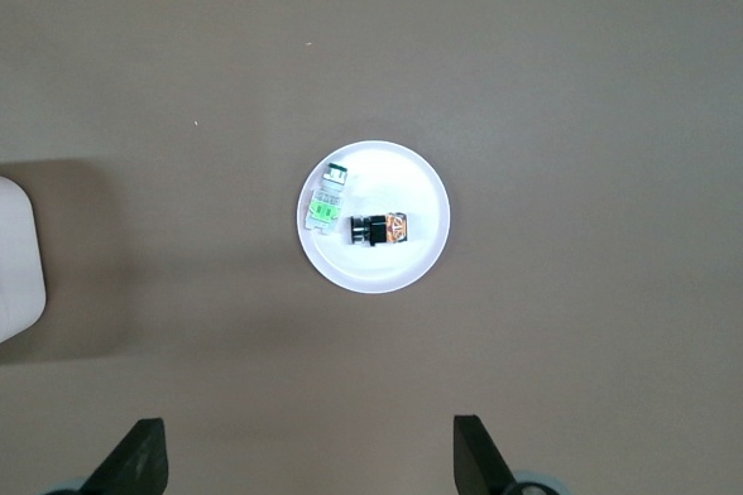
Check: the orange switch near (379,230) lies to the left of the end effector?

No.

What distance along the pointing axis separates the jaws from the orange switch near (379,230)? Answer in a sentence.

The orange switch near (379,230) lies ahead of the gripper tips, along the gripper axis, by 42.9 cm.

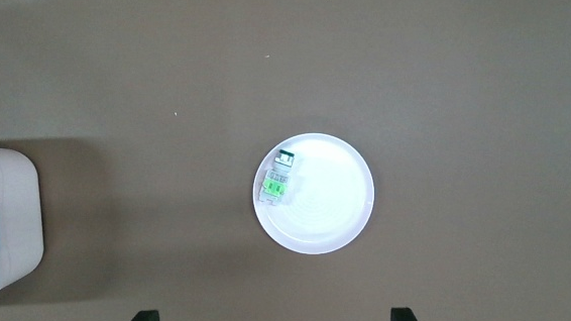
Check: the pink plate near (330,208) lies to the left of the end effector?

No.

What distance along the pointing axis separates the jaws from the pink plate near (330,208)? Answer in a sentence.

The pink plate near (330,208) lies ahead of the gripper tips, along the gripper axis, by 44.2 cm.

